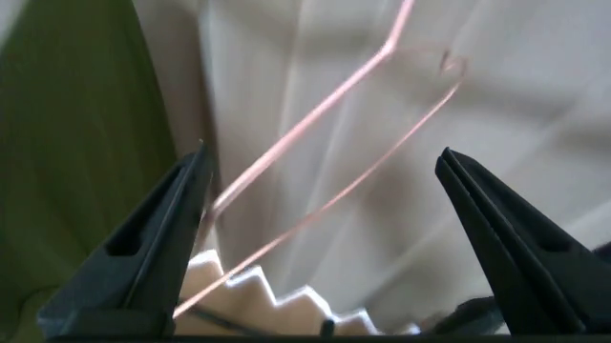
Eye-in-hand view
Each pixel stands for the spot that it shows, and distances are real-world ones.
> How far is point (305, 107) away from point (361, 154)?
132 millimeters.
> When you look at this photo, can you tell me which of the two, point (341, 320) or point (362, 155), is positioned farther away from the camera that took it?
Point (341, 320).
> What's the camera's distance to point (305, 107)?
479 millimeters.
